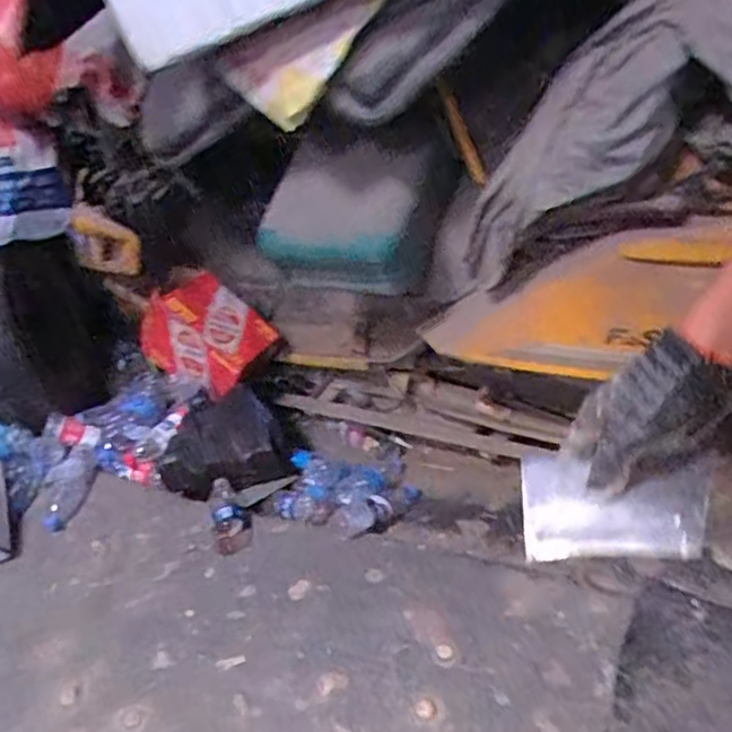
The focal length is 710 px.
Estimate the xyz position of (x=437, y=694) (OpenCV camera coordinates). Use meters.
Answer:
(0.124, 0.568, 1.223)

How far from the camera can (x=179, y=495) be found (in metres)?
1.646

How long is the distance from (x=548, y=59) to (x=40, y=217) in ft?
3.092

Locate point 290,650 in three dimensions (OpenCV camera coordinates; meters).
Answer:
(-0.140, 0.531, 1.321)

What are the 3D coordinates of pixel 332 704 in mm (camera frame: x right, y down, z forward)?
(-58, 589, 1231)

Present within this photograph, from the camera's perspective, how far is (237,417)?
5.885 ft

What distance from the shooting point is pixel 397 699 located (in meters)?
1.219

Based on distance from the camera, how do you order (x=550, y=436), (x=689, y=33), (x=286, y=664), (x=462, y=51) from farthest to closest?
(x=550, y=436)
(x=286, y=664)
(x=462, y=51)
(x=689, y=33)

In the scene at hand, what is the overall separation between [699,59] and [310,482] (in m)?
1.154

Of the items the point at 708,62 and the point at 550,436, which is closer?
the point at 708,62

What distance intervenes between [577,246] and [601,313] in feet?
0.435

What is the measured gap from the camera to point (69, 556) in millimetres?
1515

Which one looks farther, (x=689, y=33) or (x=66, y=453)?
(x=66, y=453)

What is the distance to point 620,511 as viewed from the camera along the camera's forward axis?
491 mm

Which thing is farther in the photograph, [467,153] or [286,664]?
[286,664]

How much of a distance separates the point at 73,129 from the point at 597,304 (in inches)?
37.12

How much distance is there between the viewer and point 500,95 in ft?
3.425

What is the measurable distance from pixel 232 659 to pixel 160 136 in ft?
3.187

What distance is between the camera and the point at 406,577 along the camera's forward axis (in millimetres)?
1428

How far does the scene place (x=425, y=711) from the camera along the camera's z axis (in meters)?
1.206

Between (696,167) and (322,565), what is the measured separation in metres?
1.002

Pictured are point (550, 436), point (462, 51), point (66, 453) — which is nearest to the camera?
point (462, 51)

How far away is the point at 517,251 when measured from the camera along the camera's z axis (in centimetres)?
124.3
